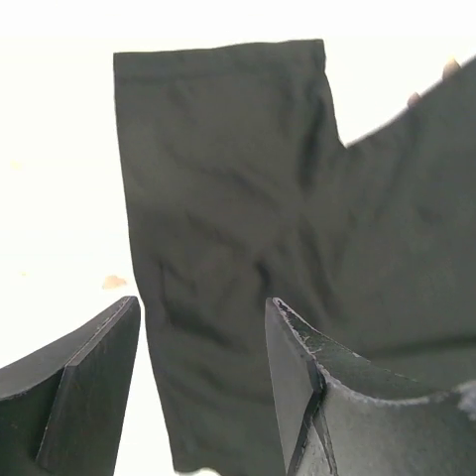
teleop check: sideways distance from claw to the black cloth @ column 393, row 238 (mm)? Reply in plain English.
The lateral move that lines the hand up with the black cloth @ column 393, row 238 is 128 mm right.
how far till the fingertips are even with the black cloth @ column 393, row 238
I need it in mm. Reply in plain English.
The gripper's remaining advance to be level with the black cloth @ column 393, row 238 is 100 mm.
